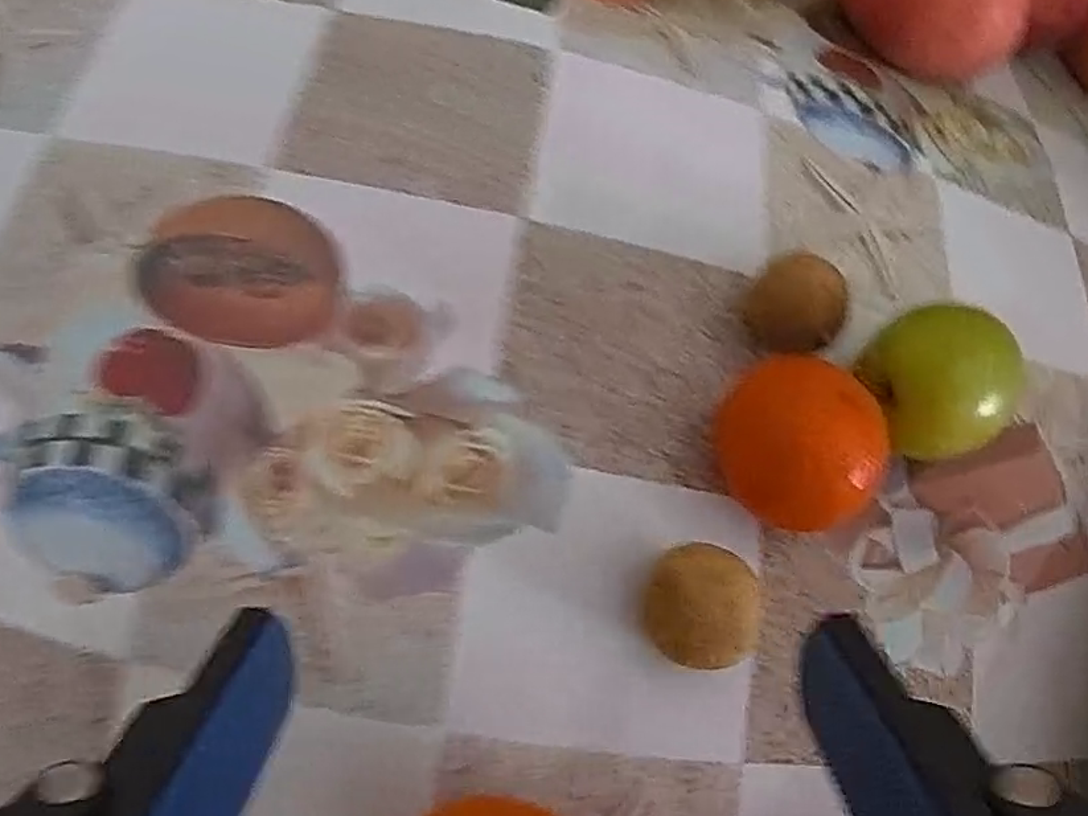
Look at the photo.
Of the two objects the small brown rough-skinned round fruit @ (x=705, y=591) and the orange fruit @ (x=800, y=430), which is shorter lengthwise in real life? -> The small brown rough-skinned round fruit.
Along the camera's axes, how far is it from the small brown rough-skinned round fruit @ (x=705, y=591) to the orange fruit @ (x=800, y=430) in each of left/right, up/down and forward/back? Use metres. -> Right 0.019 m / up 0.033 m / back 0.001 m.
